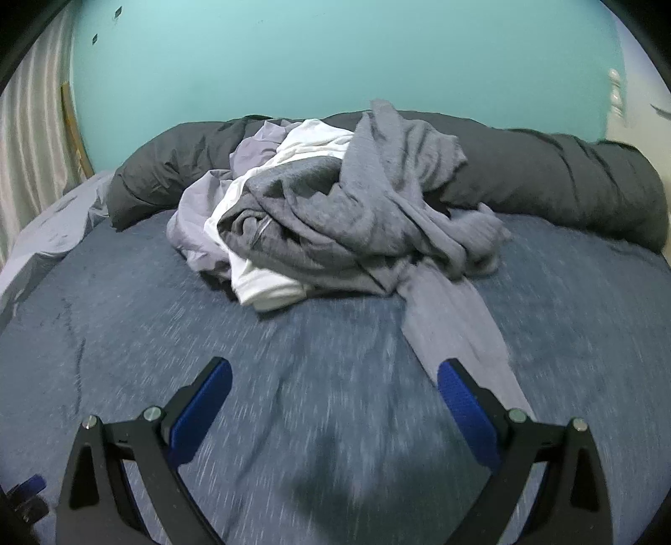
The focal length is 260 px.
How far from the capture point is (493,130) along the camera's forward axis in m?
0.470

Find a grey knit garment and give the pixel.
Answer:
(402, 188)

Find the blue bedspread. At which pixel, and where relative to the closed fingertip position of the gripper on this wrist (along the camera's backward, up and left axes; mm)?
[293, 377], offset (-115, -52, 43)

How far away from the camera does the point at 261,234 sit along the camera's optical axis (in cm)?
26.4

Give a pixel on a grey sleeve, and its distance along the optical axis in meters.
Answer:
[453, 327], 0.256 meters

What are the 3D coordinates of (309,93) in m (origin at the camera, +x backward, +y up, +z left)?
(-0.637, 0.616, 0.082)

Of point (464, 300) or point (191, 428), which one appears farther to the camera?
point (464, 300)

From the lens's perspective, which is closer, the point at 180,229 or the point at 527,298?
the point at 527,298

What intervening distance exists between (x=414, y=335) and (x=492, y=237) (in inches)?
6.46

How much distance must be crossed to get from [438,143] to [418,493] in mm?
558

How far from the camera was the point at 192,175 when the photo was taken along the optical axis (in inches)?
20.39

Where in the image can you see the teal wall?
[335, 55]

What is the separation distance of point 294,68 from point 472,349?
0.873 meters

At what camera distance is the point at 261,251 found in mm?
273

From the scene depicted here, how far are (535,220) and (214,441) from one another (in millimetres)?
663

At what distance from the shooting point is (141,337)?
293 mm

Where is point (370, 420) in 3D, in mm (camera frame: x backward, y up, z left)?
(-202, -114, -31)

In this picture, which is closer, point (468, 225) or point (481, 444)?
point (481, 444)

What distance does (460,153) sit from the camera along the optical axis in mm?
426

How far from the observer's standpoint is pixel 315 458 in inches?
7.11

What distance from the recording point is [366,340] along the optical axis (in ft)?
0.885

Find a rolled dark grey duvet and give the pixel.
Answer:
[545, 180]
